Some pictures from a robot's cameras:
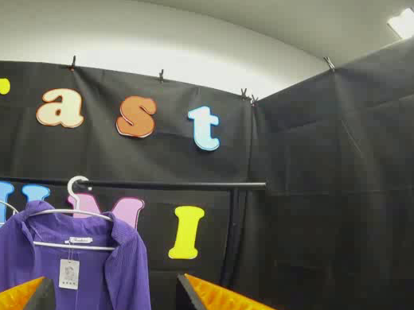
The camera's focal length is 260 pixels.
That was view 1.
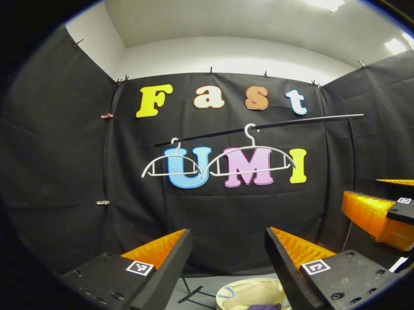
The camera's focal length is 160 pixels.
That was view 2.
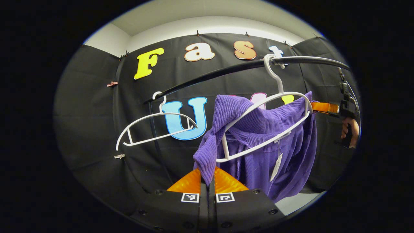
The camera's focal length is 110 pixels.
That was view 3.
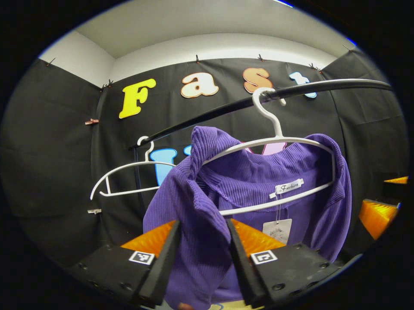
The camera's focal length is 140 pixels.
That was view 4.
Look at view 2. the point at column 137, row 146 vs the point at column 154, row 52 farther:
The point at column 154, row 52.
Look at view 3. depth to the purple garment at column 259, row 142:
15.5 centimeters.
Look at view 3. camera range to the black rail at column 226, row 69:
20.0 centimeters.
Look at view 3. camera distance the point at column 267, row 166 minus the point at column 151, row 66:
-49.9 centimeters.
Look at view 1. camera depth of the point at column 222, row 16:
232.6 centimeters.
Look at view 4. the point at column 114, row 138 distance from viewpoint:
76.7 centimeters.
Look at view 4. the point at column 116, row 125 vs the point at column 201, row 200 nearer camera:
The point at column 201, row 200.
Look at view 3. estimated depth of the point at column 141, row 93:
66.8 centimeters.
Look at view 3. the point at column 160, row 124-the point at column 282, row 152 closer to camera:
The point at column 282, row 152.
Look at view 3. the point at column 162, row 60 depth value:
66.2 centimeters.
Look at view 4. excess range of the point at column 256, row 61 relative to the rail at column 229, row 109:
51.6 centimeters.
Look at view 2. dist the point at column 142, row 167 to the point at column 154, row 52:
166.0 centimeters.
